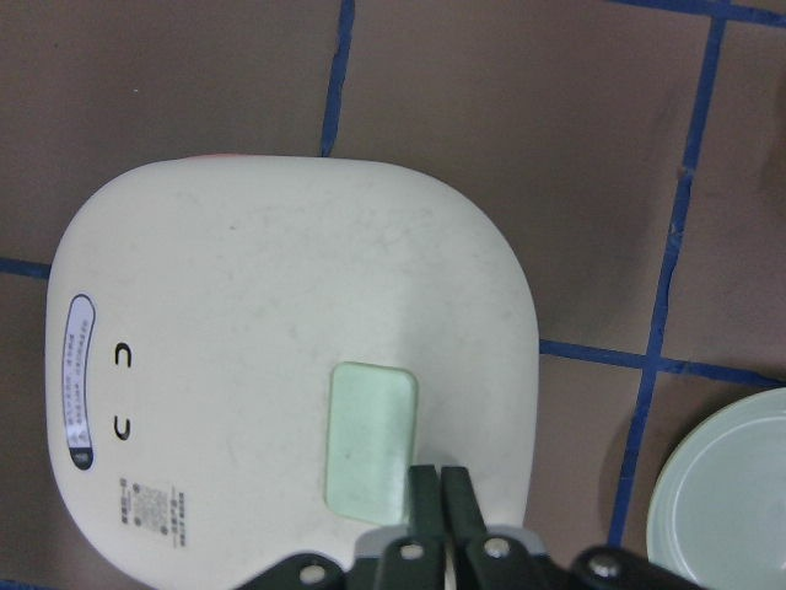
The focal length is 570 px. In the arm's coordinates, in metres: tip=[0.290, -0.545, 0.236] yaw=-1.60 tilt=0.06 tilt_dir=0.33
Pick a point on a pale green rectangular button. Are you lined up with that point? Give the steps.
Pale green rectangular button: pixel (371, 440)
Going straight down, the gripper lands at: (433, 463)
Error right in the picture ≈ -0.021 m
Error up in the picture ≈ 0.008 m
Picture right, in the arm's axes = (cos(yaw), sin(yaw)) = (cos(-1.60), sin(-1.60)) = (-0.029, -1.000)
Picture up, in the arm's axes = (-sin(yaw), cos(yaw)) = (1.000, -0.029)
Move = error right * picture right + error up * picture up = -0.021 * (-0.029, -1.000) + 0.008 * (1.000, -0.029) = (0.009, 0.021) m
Target = tip + move = (0.290, -0.545) + (0.009, 0.021) = (0.299, -0.524) m
Length of the move = sqrt(0.009^2 + 0.021^2) = 0.023 m
Lined up (within 0.02 m)? 0.023 >= 0.02, so no
